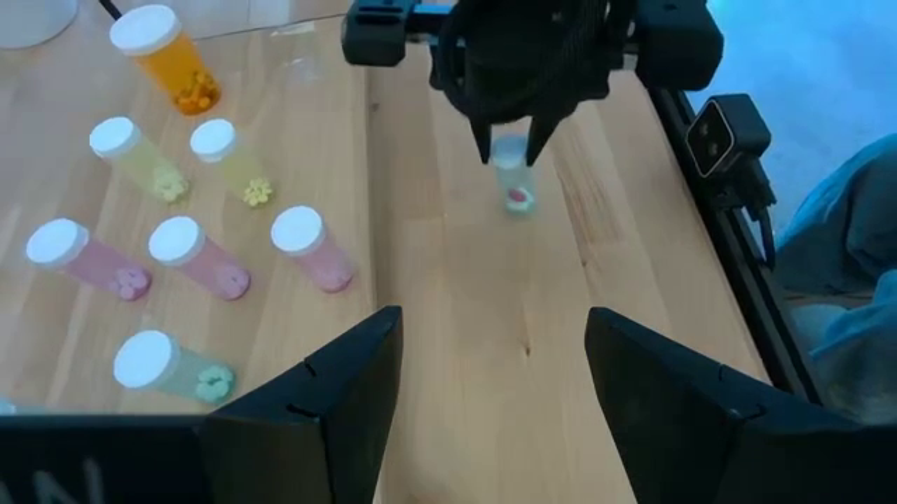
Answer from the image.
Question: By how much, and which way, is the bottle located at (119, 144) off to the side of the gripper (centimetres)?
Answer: Roughly 21.1 cm to the left.

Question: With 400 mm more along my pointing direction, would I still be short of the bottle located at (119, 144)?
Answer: No

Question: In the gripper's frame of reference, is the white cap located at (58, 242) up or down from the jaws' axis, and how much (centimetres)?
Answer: The gripper's vertical error to the white cap located at (58, 242), expressed in its own frame, is 2.0 cm down.

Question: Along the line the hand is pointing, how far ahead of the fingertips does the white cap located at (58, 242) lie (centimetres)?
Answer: The white cap located at (58, 242): 13.2 cm.

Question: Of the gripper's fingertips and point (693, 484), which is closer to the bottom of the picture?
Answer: Point (693, 484) is closer to the bottom edge than the gripper's fingertips.

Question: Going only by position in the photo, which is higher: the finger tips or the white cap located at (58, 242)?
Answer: In the photo, the white cap located at (58, 242) appears higher than the finger tips.

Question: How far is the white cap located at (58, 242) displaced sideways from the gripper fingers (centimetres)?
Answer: 22.2 cm to the left to line up with the white cap located at (58, 242).

